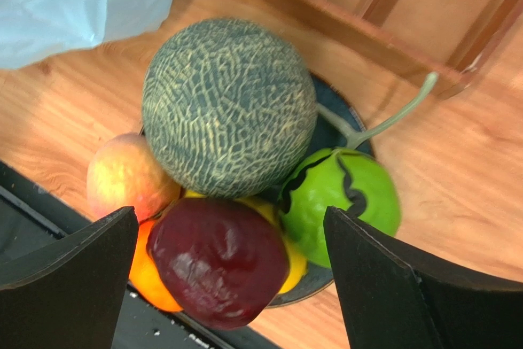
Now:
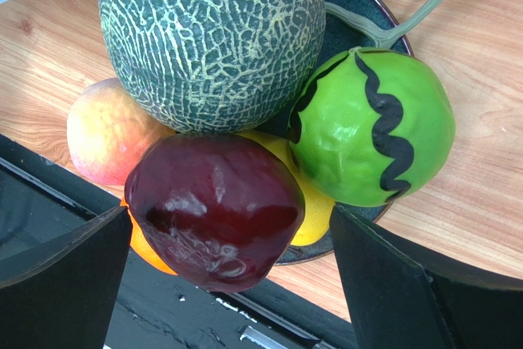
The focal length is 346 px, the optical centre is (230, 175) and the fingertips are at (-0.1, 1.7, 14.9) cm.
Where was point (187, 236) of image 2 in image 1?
[201, 282]
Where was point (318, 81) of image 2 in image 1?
[307, 170]
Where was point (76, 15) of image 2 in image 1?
[96, 67]
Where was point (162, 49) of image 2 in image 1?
[200, 136]
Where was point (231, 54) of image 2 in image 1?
[251, 147]
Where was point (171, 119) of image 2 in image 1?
[191, 183]
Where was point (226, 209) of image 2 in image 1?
[235, 263]
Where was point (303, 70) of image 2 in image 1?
[297, 159]
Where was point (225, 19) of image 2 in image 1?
[252, 123]
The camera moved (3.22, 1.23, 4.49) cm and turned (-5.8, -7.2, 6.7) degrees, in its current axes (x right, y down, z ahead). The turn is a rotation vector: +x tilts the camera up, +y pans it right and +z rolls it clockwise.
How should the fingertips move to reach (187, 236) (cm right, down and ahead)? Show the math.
Same point in image 1: (201, 282)
Lens distortion: small
Without the rotation = (201, 282) rotated by (5.8, 7.2, -6.7) degrees = (255, 245)
Parallax in x = 255 - 187 = 68 px
Pixels from centre = 255 - 230 = 25 px
Depth = (focal length * move right - pixels from centre * move ahead) / parallax = (346 * 3.22 - 25 * 4.49) / 68 = (1114.12 - 112.25) / 68 = 1001.87 / 68 = 14.7 cm
Right of the camera = (x - centre x) * depth / focal length = (187 - 230) * 14.7 / 346 = -1.8 cm
Down from the camera = (y - centre y) * depth / focal length = (236 - 175) * 14.7 / 346 = 2.6 cm
From the fingertips = (right, down, depth) - fingertips = (-1.8, 2.6, 14.7) - (-0.1, 1.7, 14.9) = (-1.7, 0.9, -0.2) cm
Would closing now pinch that exact spot? yes
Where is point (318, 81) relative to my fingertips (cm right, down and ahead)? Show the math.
Same point in image 1: (307, 170)
Lens distortion: small
Without the rotation = (307, 170) rotated by (5.8, 7.2, -6.7) degrees = (352, 122)
Parallax in y = 122 - 81 = 41 px
Pixels from centre = 122 - 175 = -53 px
Depth = (focal length * move down - pixels from centre * move ahead) / parallax = (346 * 1.23 - (-53) * 4.49) / 41 = (425.58 - (-237.97)) / 41 = 663.55 / 41 = 16.2 cm
Right of the camera = (x - centre x) * depth / focal length = (318 - 230) * 16.2 / 346 = 4.1 cm
Down from the camera = (y - centre y) * depth / focal length = (81 - 175) * 16.2 / 346 = -4.4 cm
From the fingertips = (right, down, depth) - fingertips = (4.1, -4.4, 16.2) - (-0.1, 1.7, 14.9) = (4.2, -6.1, 1.3) cm
Would closing now pinch that exact spot? no
